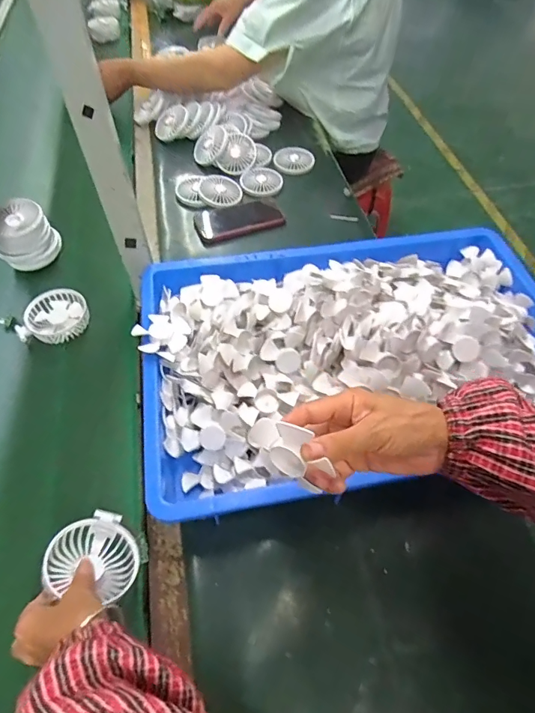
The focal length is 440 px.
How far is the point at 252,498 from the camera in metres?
0.45

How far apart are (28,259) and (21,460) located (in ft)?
1.12

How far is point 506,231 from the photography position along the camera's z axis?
1890 mm

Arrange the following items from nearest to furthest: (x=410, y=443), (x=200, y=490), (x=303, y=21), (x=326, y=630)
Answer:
(x=410, y=443) → (x=326, y=630) → (x=200, y=490) → (x=303, y=21)

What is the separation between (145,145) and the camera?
0.95m

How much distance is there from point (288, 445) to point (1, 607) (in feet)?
1.31

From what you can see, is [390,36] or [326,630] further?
[390,36]

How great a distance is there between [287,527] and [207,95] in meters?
0.92

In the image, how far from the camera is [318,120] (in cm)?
106.4

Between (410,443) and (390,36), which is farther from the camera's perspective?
(390,36)

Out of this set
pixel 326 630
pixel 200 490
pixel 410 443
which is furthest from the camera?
pixel 200 490

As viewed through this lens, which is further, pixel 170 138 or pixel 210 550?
pixel 170 138

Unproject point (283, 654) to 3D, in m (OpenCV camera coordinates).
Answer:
(0.016, 0.303, 0.442)

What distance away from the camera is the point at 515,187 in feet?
6.41

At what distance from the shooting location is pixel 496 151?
1994 mm

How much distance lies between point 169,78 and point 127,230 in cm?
56.2

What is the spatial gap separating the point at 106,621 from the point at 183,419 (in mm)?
225

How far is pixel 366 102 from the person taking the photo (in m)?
1.06

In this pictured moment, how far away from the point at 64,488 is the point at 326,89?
987 mm

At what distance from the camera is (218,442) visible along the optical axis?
51.3 centimetres

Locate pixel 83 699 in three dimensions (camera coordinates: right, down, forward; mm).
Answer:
(-121, 225, 285)

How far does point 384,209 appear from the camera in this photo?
4.633ft

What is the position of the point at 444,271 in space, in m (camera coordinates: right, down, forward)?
(0.300, -0.144, 0.737)
